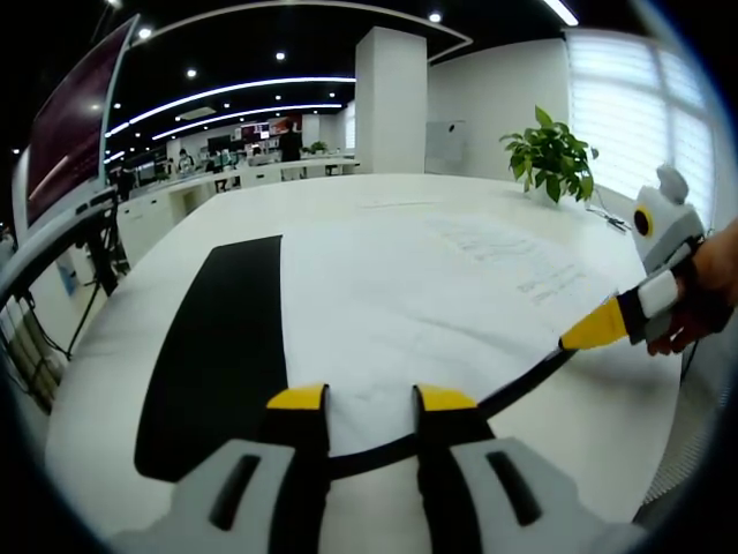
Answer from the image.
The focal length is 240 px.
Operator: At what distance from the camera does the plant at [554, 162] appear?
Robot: The range from the camera to the plant at [554, 162] is 58.1 centimeters.
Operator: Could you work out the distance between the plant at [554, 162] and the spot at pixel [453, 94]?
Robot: The real-world distance between the plant at [554, 162] and the spot at pixel [453, 94] is approximately 317.9 centimeters.
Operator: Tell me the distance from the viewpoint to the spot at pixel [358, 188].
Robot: The spot at pixel [358, 188] has a depth from the camera of 67.5 centimeters.
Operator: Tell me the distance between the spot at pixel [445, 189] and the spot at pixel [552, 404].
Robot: A straight line from the spot at pixel [445, 189] to the spot at pixel [552, 404] would be 71.8 centimeters long.
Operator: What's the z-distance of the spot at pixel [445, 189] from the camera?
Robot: The spot at pixel [445, 189] appears at a camera distance of 71.4 centimeters.
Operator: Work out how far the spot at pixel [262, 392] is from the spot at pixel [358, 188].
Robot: The real-world distance between the spot at pixel [262, 392] and the spot at pixel [358, 188] is approximately 64.5 centimeters.
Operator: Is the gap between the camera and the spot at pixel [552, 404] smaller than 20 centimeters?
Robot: Yes
